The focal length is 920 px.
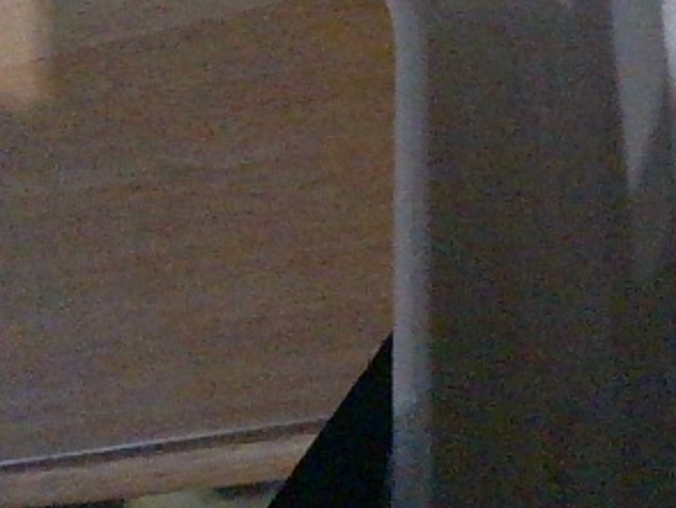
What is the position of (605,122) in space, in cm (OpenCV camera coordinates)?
(2.6, -1.3, 8.6)

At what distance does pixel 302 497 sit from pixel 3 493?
0.401ft

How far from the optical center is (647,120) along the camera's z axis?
80 millimetres

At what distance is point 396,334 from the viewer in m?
0.078

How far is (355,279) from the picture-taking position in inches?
6.32

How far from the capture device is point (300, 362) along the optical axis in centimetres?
16.3

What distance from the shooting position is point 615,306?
0.270 feet

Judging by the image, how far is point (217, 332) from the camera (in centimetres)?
16.8

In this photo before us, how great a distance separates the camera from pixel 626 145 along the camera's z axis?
0.084m

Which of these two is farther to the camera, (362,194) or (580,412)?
(362,194)

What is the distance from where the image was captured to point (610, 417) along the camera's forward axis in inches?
3.18

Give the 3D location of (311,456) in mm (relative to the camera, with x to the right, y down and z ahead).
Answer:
(-2, 17, 80)

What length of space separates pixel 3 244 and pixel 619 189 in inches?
5.18

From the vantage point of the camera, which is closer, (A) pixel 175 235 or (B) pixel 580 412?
(B) pixel 580 412

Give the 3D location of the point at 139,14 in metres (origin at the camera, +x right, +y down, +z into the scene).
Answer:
(-0.037, -0.045, 0.174)

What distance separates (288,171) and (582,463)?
0.311 ft

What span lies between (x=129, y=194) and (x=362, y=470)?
10.7 centimetres

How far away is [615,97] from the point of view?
86 millimetres

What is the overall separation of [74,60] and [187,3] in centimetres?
2.4

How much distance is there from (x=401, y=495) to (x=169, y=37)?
11.9 centimetres
